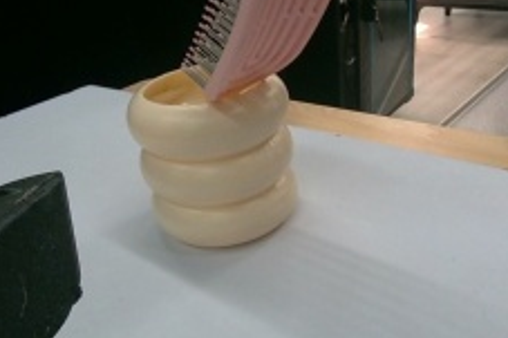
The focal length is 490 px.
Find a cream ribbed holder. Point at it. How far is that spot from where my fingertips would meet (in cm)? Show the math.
Where the fingertips would meet: pixel (319, 225), depth ≈ 11.2 cm
Cream ribbed holder: pixel (213, 144), depth ≈ 27.9 cm
Ahead = object depth - fingertip depth = 27.9 - 11.2 = 16.7 cm
Right of the fingertips ≈ -4.8 cm
Down from the fingertips ≈ -3.6 cm
Straight-line distance = √(ahead² + right² + down²) = √(16.7² + (-4.8)² + (-3.6)²) = 17.7 cm
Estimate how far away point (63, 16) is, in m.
1.27
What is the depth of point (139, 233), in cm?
35.1
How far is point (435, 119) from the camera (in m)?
2.13
